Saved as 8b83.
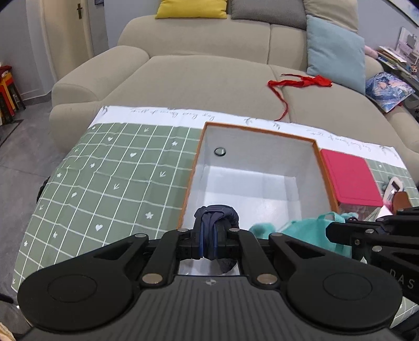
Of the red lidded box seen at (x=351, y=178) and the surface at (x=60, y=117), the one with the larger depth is the surface at (x=60, y=117).
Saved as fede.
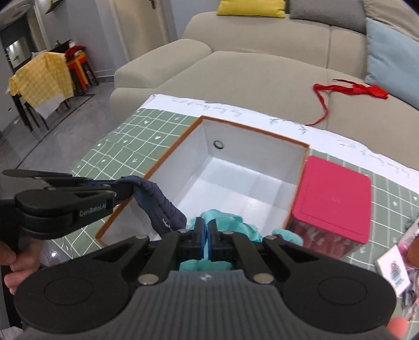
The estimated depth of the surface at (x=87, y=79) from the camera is 83 inches.
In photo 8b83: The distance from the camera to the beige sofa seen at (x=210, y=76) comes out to 30 inches.
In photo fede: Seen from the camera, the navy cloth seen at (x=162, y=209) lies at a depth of 9 inches.
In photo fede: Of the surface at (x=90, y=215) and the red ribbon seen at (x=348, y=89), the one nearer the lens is the surface at (x=90, y=215).
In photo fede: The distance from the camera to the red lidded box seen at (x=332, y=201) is 9 inches.
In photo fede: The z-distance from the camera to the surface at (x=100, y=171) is 19 inches.
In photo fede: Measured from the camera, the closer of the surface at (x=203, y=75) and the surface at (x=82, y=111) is the surface at (x=203, y=75).
